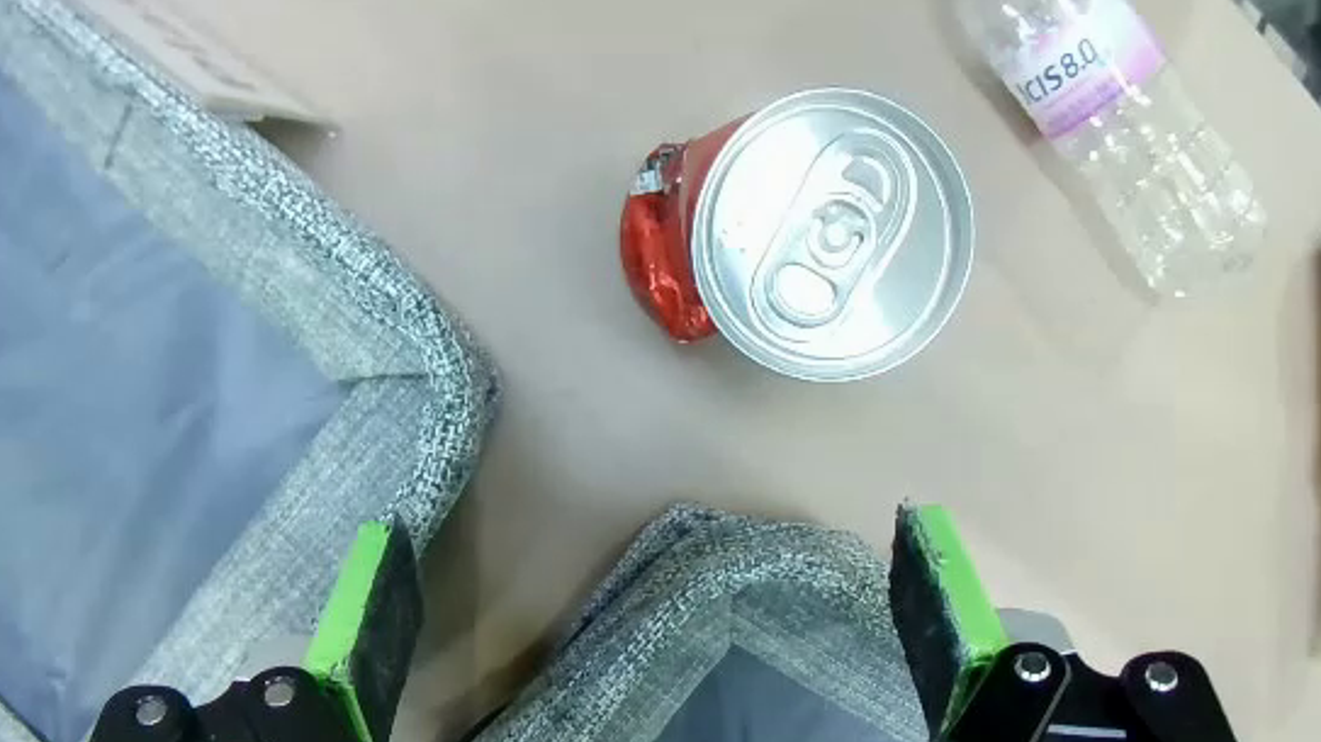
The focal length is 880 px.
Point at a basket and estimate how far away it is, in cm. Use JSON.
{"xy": [631, 641], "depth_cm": 17.2}
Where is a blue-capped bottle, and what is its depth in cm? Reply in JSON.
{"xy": [1081, 105], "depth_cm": 25.4}
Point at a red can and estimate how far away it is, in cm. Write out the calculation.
Position in the image: (801, 234)
Endpoints: (750, 116), (854, 378)
Size in the image = sqrt((854 - 750)**2 + (378 - 116)**2) = 282 px
True size ~ 4.9 cm
Distance = focal length * true size / size in the image = 880 * 4.9 / 282 = 15.3 cm
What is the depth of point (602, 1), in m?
0.275
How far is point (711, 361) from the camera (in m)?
0.265
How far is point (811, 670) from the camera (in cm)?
24.6
